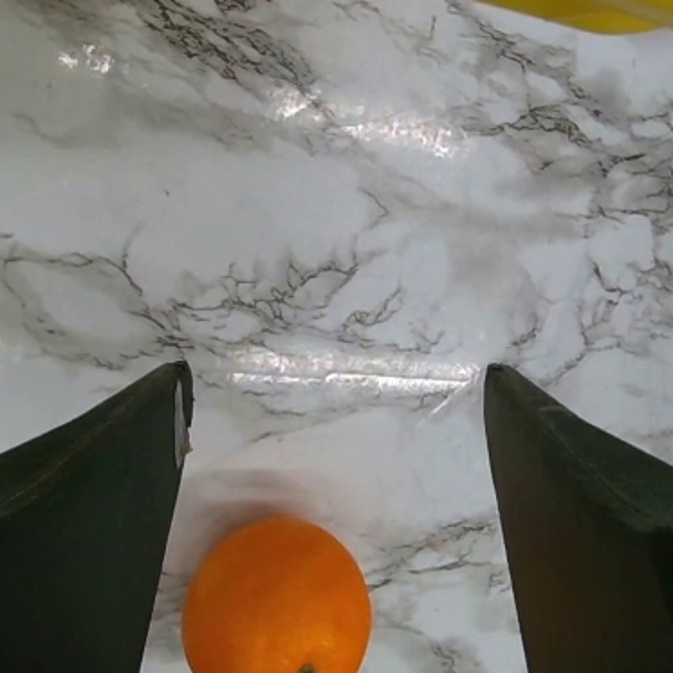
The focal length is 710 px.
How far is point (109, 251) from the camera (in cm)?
26.8
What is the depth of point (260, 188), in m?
0.285
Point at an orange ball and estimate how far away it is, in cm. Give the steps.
Location: (275, 614)
Edge pixels: (183, 613), (372, 613)
Span in the image = 372 - 183 = 189 px
Actual span ≈ 7.5 cm
Distance from the camera = focal length * actual span / span in the image = 710 * 7.5 / 189 = 28.2 cm
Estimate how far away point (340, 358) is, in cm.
31.4
